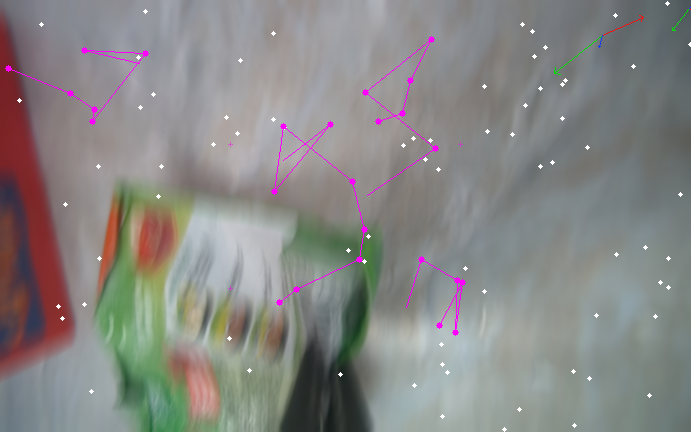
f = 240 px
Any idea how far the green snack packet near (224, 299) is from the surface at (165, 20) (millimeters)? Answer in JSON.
{"estimate_mm": 141}
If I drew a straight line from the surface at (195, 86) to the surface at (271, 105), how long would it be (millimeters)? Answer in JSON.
{"estimate_mm": 46}
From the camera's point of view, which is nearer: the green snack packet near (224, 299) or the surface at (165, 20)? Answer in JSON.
{"estimate": "green snack packet near (224, 299)"}
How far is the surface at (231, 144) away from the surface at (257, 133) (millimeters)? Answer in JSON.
{"estimate_mm": 16}
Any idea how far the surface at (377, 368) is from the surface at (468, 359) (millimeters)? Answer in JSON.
{"estimate_mm": 44}
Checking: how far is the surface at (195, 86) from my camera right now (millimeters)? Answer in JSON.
{"estimate_mm": 131}
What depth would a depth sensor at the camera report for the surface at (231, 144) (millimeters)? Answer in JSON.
{"estimate_mm": 131}
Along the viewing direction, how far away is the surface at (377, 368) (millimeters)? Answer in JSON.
{"estimate_mm": 127}
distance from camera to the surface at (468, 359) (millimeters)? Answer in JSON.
{"estimate_mm": 115}
